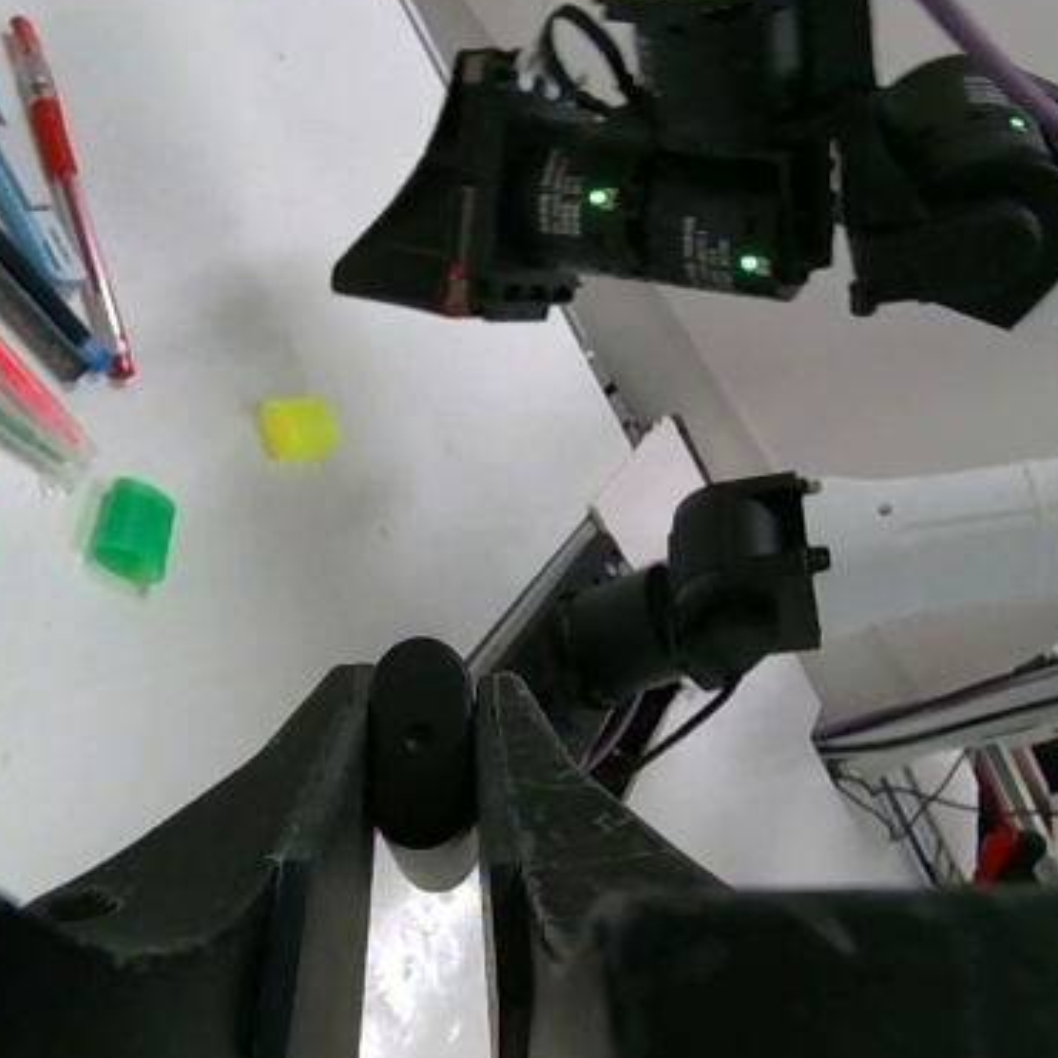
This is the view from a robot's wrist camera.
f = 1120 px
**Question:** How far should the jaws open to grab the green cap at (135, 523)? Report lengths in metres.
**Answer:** About 0.025 metres

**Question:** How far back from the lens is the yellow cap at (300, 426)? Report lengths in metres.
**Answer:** About 0.495 metres

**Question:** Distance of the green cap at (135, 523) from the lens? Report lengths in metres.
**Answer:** About 0.389 metres

